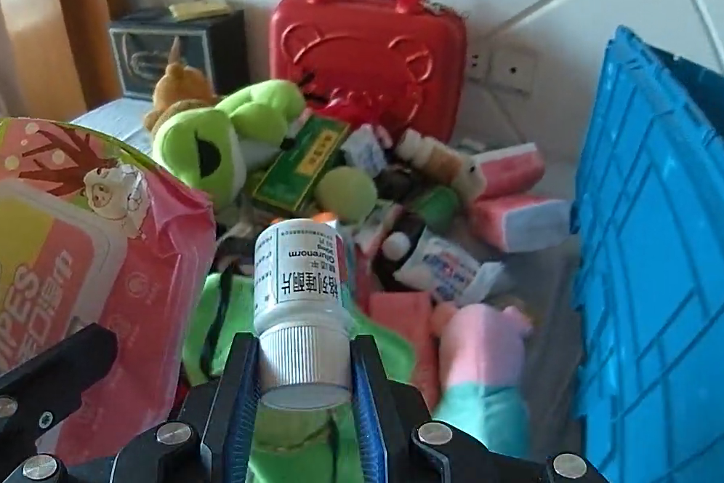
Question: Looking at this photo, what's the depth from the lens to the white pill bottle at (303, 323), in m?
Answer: 0.115 m

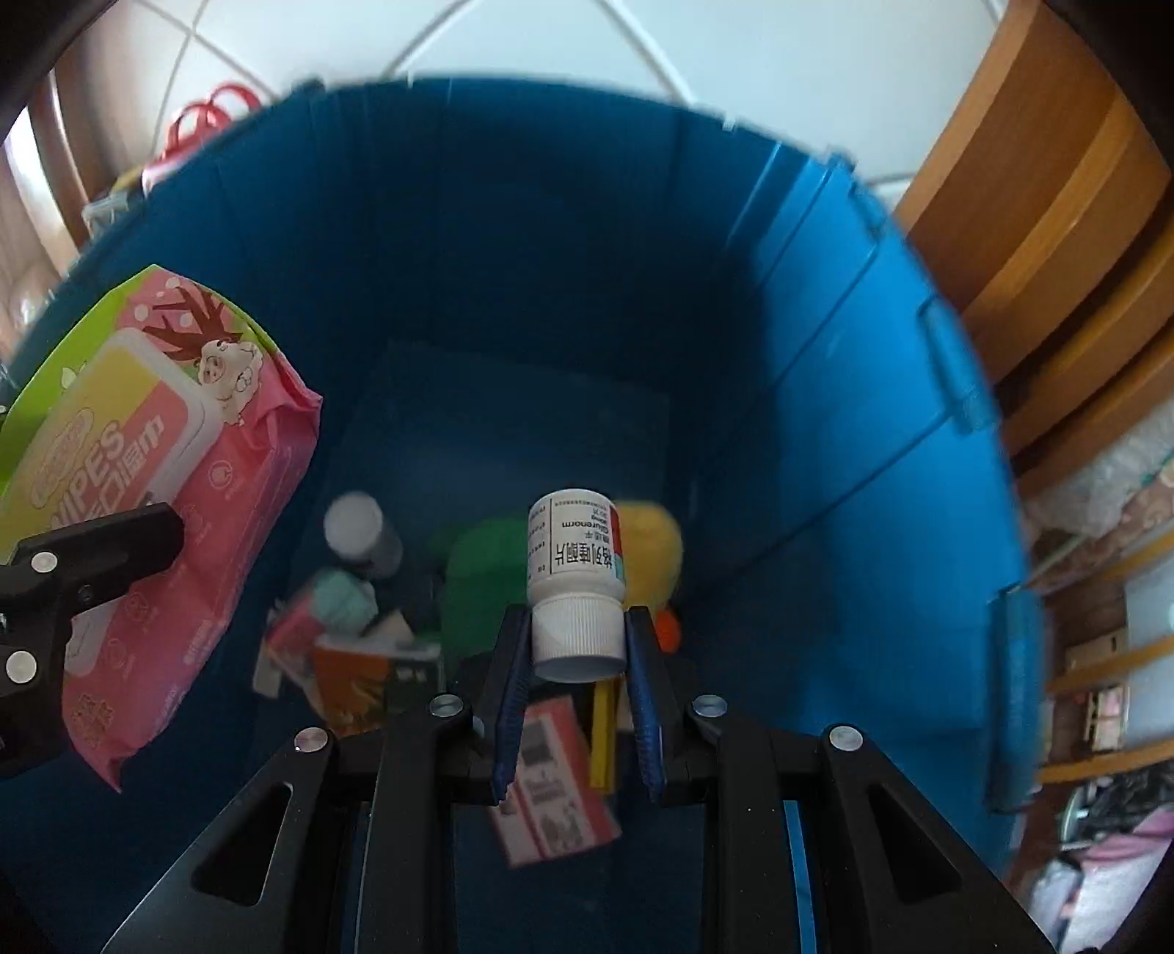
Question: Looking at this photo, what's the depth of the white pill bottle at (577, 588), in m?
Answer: 0.115 m

